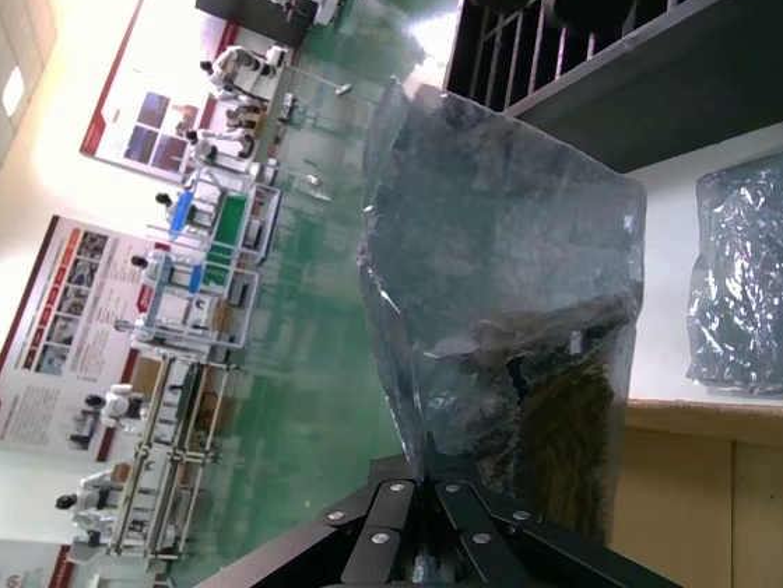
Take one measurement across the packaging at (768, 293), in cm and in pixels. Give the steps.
True span ≈ 17.4 cm
Endpoints: (768, 157), (768, 392)
Span in pixels = 392 − 157 = 235 px
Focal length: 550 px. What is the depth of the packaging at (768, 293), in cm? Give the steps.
Depth = focal length × true span ÷ span in pixels = 550 × 17.4 ÷ 235 = 40.7 cm
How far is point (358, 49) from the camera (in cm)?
506.9
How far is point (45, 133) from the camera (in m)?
6.37
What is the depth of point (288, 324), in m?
4.77
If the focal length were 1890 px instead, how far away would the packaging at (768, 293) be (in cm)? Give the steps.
Depth = focal length × true span ÷ span in pixels = 1890 × 17.4 ÷ 235 = 139.9 cm
